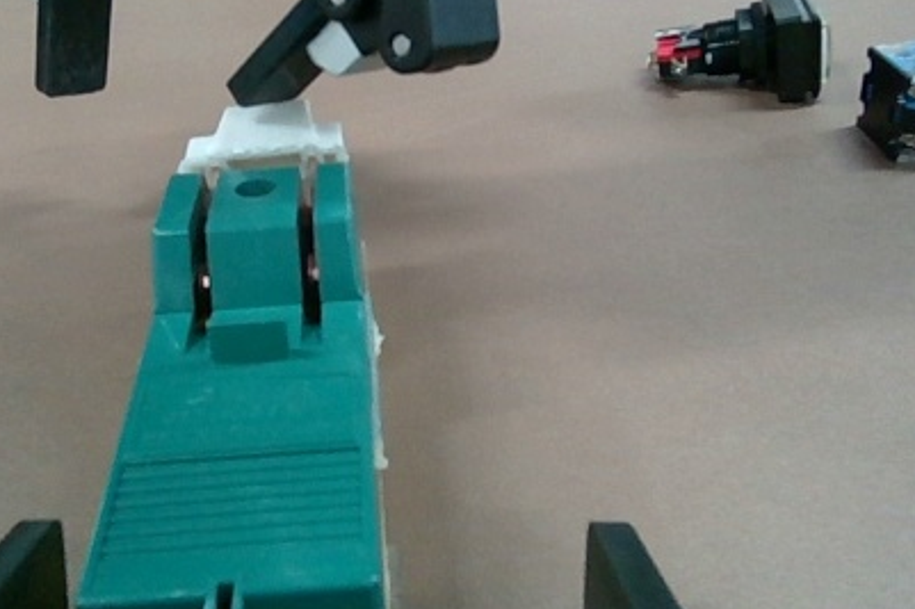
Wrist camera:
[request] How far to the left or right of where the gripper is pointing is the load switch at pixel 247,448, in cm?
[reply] From here, 1.1 cm to the left.
